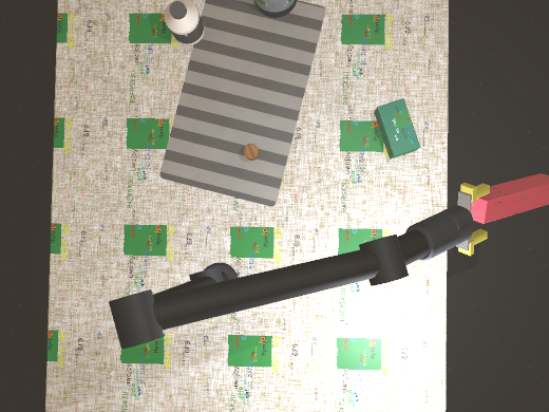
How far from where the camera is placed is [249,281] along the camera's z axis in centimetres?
103.7

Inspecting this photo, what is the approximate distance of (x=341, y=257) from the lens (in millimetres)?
1098

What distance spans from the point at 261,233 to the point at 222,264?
0.10 meters

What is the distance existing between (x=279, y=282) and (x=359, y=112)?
24.93 inches

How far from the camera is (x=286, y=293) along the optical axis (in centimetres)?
105.3

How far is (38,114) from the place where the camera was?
2.50 meters

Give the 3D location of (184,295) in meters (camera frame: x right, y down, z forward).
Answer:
(-0.111, 0.110, 1.003)

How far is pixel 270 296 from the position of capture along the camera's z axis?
3.424ft

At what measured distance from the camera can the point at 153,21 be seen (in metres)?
1.61

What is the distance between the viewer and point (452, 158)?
2452 mm

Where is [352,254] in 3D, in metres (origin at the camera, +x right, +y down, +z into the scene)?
(0.105, 0.065, 1.106)

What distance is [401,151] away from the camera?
1.52 meters

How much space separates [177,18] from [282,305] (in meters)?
0.58

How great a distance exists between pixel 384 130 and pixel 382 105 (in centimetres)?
4.7

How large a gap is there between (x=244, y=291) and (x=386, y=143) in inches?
24.56

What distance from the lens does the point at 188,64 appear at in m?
1.61

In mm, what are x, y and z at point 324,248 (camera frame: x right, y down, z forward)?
(97, 83, 1585)
